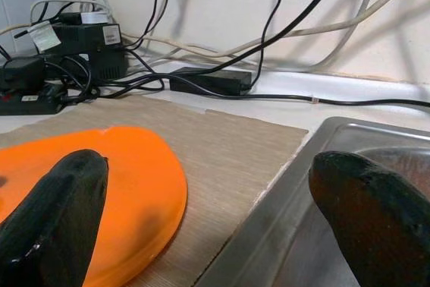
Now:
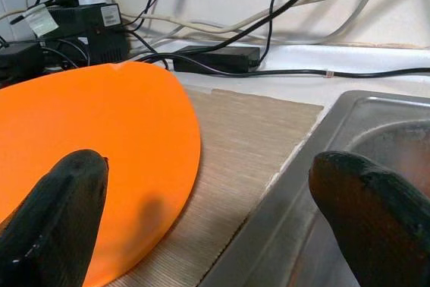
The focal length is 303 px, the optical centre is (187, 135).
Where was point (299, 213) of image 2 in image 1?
[283, 227]
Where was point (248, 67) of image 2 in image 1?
[240, 90]
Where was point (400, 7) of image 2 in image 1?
[377, 44]
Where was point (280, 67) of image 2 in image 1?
[269, 92]
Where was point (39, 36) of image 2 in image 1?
[41, 50]
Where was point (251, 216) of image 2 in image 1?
[240, 228]
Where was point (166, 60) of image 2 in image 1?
[163, 79]
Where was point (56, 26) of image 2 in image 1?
[59, 42]
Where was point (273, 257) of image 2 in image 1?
[259, 264]
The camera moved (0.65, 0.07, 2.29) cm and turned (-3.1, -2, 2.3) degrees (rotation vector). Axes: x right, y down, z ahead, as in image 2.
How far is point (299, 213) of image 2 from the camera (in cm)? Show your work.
In image 1: (283, 227)
Lens distortion: small
Without the rotation = (283, 227) rotated by (3.1, 2, -2.3) degrees = (297, 206)
Shift in y = 206 - 213 = -7 px, too small to triangulate
Depth by eye ~ 19.0 cm
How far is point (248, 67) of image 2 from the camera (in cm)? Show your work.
In image 1: (240, 90)
Lens distortion: small
Without the rotation = (240, 90) rotated by (3.1, 2, -2.3) degrees = (249, 70)
Shift in y = 70 - 67 = 3 px, too small to triangulate
Depth by eye ~ 43.7 cm
